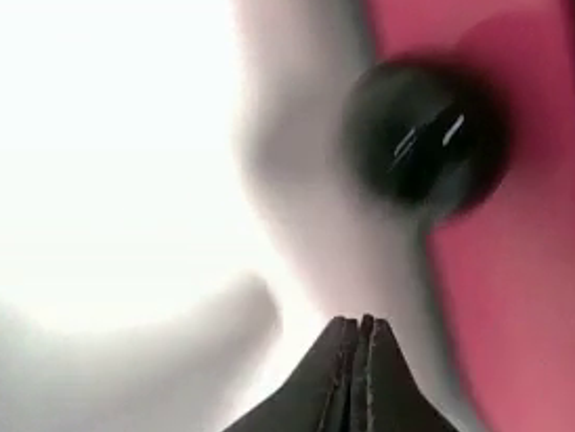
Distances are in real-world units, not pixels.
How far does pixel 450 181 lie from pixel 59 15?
69 millimetres

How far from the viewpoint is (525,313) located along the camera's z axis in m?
0.15

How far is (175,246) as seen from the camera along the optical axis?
15.6 cm

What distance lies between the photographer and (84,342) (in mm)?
150

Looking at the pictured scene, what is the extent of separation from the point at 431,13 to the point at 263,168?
47 mm

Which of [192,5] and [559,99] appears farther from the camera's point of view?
[192,5]

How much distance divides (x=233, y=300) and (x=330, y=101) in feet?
0.14

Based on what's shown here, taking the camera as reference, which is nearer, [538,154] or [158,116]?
[538,154]

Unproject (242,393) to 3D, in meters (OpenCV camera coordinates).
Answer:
(-0.009, 0.036, 0.167)

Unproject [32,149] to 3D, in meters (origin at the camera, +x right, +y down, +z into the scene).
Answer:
(-0.041, -0.011, 0.141)

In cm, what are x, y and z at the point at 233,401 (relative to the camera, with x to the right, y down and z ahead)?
(-1.0, 3.7, 16.7)

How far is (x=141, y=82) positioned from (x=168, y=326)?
0.04 m

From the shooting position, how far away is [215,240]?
159 mm

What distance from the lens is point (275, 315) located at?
0.17 metres

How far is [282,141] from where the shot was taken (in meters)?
0.16

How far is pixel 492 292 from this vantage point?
0.15 metres

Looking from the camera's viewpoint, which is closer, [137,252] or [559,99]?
[559,99]

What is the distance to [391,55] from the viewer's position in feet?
0.48

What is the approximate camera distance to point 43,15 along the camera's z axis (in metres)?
0.14

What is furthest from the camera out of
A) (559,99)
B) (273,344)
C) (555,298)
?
(273,344)

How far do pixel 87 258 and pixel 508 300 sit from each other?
76mm

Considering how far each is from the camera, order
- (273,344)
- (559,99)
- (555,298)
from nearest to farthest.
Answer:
(559,99) → (555,298) → (273,344)

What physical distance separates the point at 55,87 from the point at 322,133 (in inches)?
2.05
